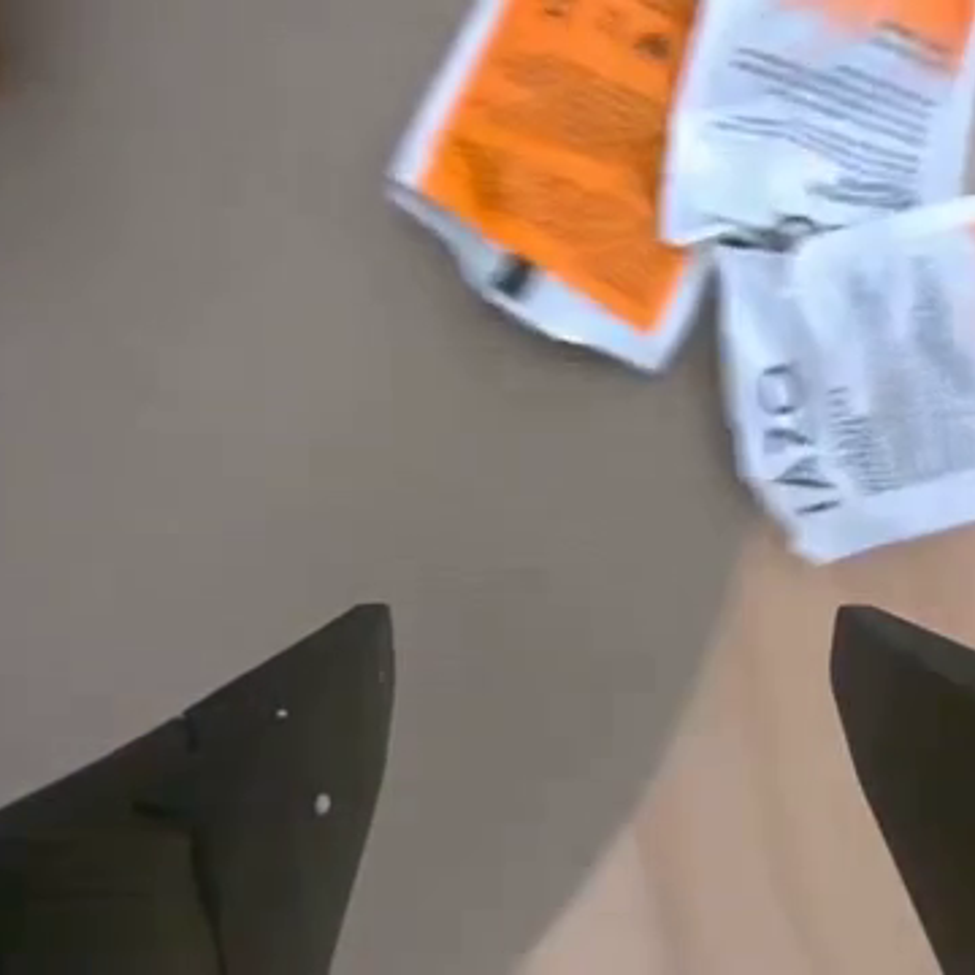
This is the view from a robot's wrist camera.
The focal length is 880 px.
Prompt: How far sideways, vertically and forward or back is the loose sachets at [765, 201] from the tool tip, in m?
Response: 0.034 m right, 0.049 m up, 0.085 m forward

